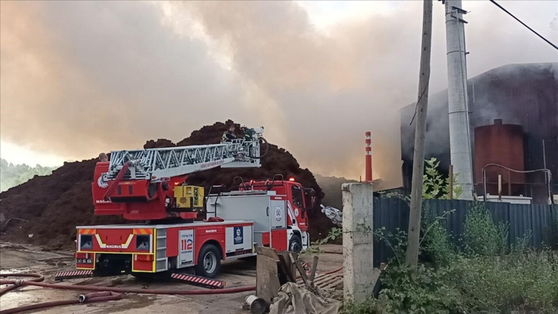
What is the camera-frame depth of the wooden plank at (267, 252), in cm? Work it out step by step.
Edge pixels: (256, 250), (278, 254)
Actual size parallel to the image plane: about 36.7 cm
Size in the image = sqrt((278 - 256)^2 + (254 - 250)^2) = 22 px
Focal length: about 430 px
Depth = focal length * actual size / size in the image = 430 * 36.7 / 22 = 717.3 cm
